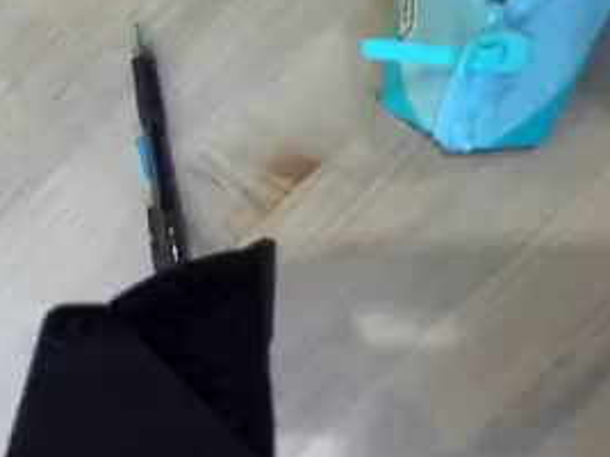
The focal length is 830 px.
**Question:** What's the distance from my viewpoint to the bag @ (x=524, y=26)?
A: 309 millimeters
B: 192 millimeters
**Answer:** A

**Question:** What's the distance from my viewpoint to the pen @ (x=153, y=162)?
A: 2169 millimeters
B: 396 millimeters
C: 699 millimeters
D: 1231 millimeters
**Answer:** B

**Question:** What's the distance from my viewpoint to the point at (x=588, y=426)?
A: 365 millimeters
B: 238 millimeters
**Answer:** A

